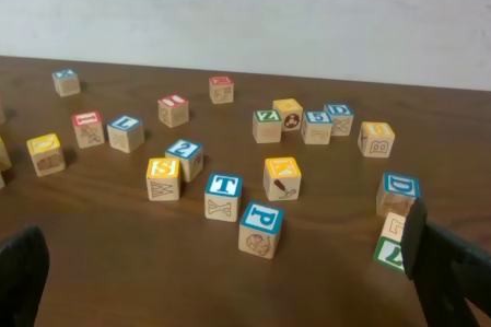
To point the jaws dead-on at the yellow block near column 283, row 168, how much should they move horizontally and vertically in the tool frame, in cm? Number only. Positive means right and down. (5.8, 10.9)
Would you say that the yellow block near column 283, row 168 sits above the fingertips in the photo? Yes
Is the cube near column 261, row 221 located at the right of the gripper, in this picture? Yes
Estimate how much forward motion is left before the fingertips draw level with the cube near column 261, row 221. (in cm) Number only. 15.6
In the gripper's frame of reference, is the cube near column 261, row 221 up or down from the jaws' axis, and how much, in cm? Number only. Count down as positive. 11.4
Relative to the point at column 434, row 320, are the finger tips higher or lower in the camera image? Higher
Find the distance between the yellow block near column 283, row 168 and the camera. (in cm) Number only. 34.7
